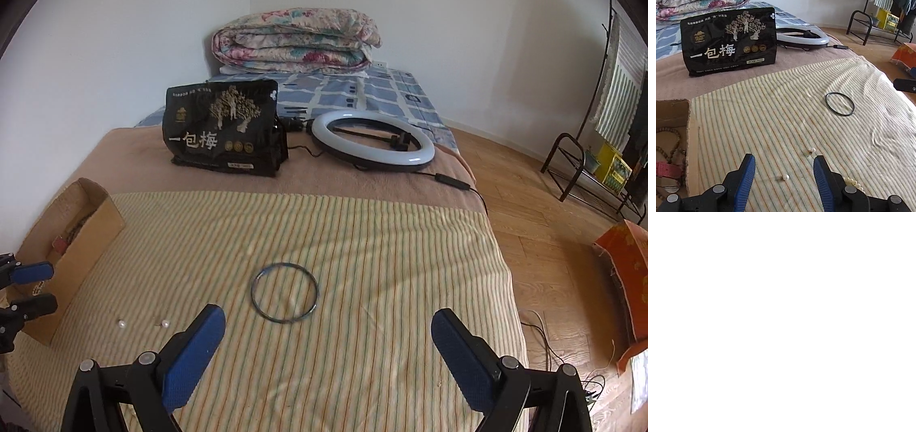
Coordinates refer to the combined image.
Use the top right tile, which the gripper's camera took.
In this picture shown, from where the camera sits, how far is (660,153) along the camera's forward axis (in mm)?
191

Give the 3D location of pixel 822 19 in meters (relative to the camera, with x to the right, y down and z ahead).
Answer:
(0.466, -1.107, 1.779)

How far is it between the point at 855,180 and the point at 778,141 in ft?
0.46

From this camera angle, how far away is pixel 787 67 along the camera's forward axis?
1.365ft

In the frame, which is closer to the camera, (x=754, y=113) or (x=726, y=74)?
(x=754, y=113)

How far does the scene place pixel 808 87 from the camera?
0.36 metres

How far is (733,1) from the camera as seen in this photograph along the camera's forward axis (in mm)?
880

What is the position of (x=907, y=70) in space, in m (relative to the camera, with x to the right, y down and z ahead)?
(1.268, -0.402, 1.294)

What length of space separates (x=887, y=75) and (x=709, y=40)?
1416 mm

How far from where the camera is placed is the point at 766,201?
181mm

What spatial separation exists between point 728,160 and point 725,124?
6.9 centimetres

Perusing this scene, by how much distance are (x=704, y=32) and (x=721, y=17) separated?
0.05 m

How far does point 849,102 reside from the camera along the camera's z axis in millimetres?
344

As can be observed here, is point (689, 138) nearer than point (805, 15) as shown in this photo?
Yes

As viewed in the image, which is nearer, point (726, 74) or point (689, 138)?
point (689, 138)

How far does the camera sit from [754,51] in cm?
37.2

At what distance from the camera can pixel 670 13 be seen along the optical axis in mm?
678
